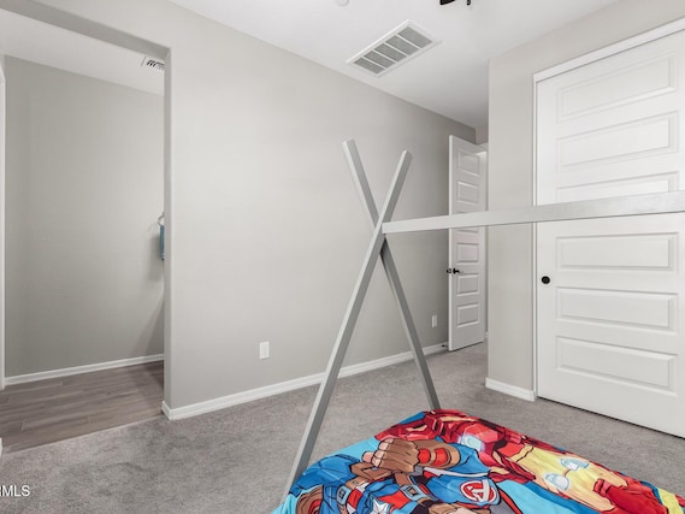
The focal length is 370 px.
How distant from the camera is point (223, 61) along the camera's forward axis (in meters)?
2.50

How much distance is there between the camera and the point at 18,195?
114 inches

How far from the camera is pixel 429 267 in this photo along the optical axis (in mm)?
4010

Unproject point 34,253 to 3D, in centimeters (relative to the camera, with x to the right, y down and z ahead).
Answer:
(-257, -3, 298)

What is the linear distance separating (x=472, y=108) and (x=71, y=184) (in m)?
3.97

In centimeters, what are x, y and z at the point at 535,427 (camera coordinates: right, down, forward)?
(116, 103, 227)

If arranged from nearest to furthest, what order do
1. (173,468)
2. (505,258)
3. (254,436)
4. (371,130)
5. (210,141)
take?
(173,468)
(254,436)
(210,141)
(505,258)
(371,130)

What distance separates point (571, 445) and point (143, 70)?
416 centimetres

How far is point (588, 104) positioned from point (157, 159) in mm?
3652

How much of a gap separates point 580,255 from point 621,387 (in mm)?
845

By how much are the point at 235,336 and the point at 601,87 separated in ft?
9.63

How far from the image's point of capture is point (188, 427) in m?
2.16

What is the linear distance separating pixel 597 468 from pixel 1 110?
399 centimetres

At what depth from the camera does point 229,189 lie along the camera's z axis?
254cm

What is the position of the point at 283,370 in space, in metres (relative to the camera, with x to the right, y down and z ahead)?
(-0.46, 0.87, 2.82)

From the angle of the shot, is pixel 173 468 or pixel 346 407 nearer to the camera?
pixel 173 468

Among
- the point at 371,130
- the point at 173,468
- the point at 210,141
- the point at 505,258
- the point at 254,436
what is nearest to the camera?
the point at 173,468

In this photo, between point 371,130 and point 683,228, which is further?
point 371,130

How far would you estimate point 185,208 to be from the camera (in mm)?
2340

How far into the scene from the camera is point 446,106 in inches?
155

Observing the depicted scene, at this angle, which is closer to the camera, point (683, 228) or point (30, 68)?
point (683, 228)

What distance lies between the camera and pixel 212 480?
1.65 metres

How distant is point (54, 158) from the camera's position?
3063 mm
